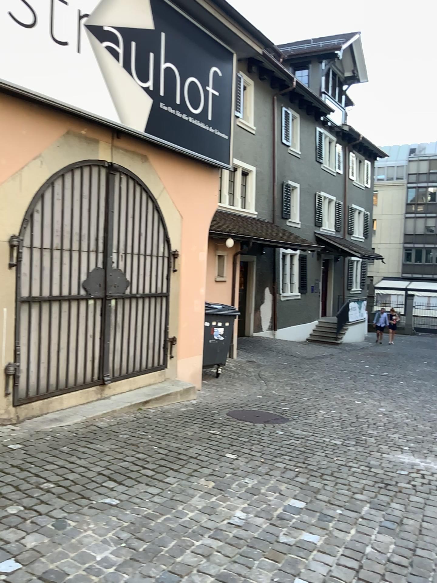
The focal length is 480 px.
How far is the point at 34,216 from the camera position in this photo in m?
4.64

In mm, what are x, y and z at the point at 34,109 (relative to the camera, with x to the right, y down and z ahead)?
(-1718, -1645, 4535)

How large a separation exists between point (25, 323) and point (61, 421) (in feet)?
3.26

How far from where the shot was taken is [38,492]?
3.03 m

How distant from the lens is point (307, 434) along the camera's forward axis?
4.89 m

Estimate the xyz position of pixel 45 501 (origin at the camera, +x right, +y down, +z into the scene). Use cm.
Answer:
(-104, 130, 292)

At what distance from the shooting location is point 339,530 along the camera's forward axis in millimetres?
2908

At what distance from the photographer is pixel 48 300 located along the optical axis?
483 centimetres

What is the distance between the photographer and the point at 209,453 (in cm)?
410

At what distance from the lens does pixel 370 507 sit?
328 centimetres

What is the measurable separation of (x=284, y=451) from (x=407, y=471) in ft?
3.38

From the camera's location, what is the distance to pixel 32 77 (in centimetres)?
425

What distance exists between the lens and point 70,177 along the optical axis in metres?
4.98

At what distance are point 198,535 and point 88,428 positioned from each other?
208 centimetres

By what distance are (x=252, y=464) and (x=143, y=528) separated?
1.41 metres

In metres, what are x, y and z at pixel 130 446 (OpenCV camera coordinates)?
(-0.74, 1.35, 4.06)
